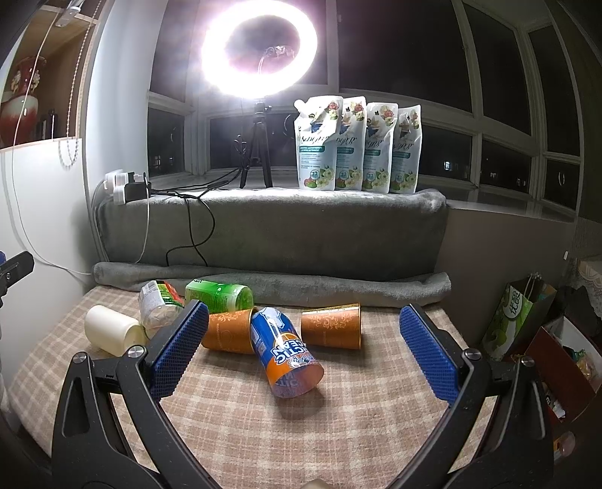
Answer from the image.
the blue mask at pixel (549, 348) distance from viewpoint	not found
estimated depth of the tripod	46.9 cm
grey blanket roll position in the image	(263, 286)
